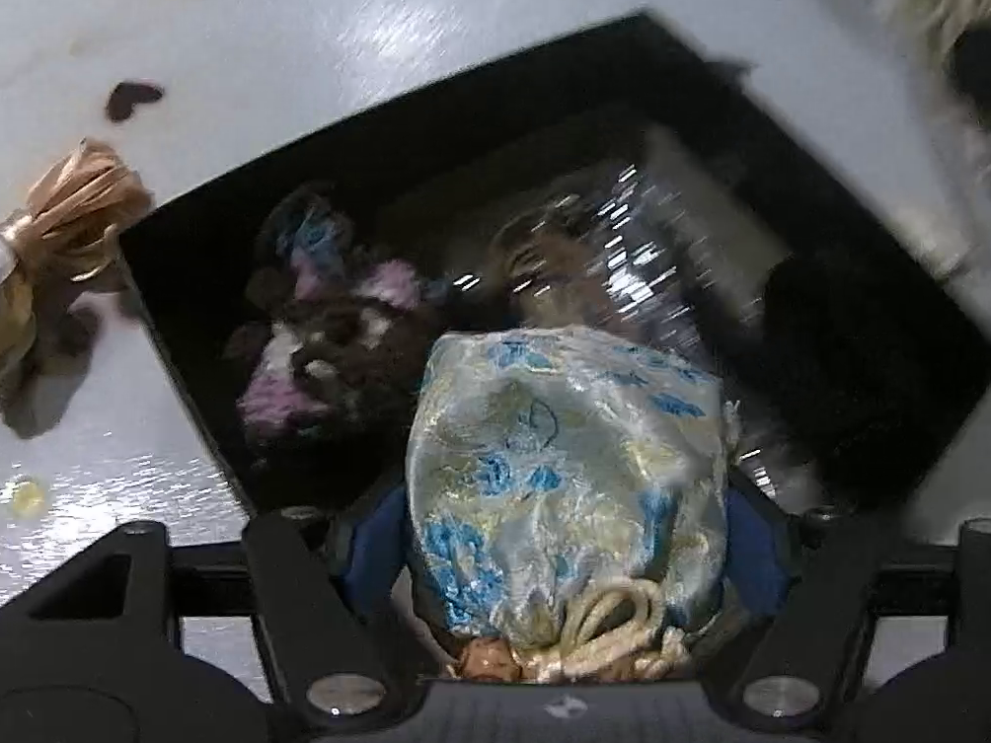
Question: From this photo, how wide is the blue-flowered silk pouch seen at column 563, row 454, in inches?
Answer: 2.3 in

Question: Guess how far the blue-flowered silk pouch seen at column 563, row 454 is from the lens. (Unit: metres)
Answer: 0.132 m

